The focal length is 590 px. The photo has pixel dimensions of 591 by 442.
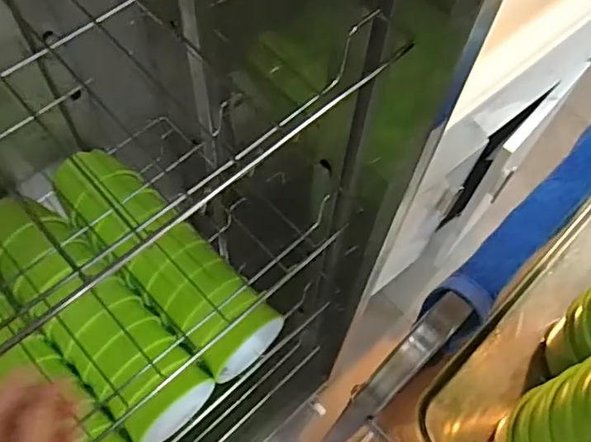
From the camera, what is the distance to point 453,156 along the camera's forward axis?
0.888m

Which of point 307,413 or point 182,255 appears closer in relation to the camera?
point 182,255

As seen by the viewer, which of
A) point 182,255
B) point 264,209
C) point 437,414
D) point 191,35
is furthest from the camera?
point 264,209

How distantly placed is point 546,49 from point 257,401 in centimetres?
65.1

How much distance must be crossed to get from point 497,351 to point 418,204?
0.461 meters

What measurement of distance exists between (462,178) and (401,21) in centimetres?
59.7

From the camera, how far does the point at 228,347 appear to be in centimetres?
68.1

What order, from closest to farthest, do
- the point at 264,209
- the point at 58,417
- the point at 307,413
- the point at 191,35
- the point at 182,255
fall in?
the point at 58,417 → the point at 191,35 → the point at 182,255 → the point at 264,209 → the point at 307,413

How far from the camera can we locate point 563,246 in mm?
646

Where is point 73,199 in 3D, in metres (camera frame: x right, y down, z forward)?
(-0.278, -0.027, 0.736)

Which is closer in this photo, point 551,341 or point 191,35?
point 551,341

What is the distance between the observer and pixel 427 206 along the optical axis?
3.321ft

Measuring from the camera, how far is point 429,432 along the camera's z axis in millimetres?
553

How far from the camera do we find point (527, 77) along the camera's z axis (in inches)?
30.10

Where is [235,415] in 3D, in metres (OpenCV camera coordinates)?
(-0.093, 0.302, 0.913)

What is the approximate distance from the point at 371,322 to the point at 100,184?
0.754 metres

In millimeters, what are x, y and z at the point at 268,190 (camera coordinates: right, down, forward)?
(-39, -45, 844)

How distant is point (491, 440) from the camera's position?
0.547m

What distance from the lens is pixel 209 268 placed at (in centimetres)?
69.9

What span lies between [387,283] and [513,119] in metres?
0.507

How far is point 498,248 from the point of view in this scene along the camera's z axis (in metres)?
0.465

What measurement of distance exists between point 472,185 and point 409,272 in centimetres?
33.0
